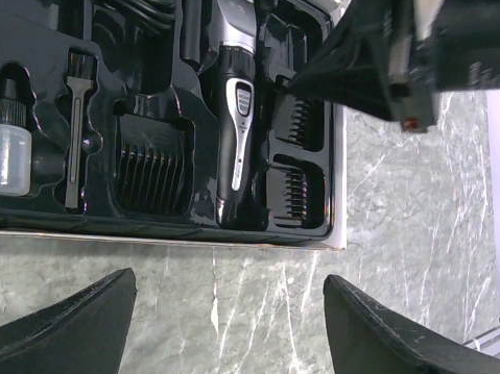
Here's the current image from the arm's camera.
Input: Which should a helper touch first if told to work through the objects from left to right in this photo, the hair clipper or the small bottle at (6, 147)?
Output: the small bottle
Input: Which direction, right or left, must x grow across the image so that the small bottle at (6, 147) gets a larger x than the hair clipper?
Output: left
Input: Suppose a depth sensor read the small bottle at (6, 147) as exactly as far away as the hair clipper, and the reading for the hair clipper was accurate. Was the reading for the small bottle at (6, 147) too high or too low?
Output: too high
